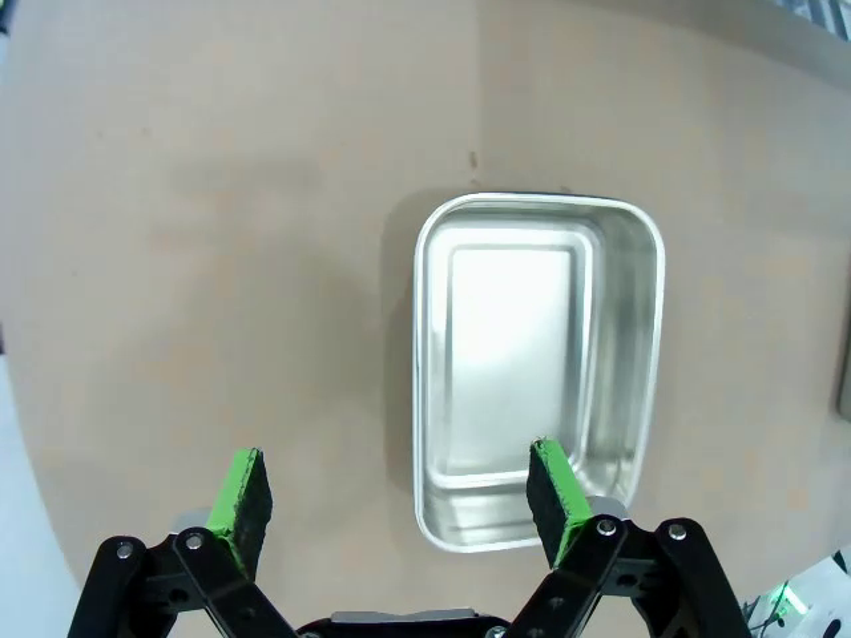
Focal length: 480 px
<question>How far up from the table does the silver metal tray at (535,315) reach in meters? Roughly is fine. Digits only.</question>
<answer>0.03</answer>
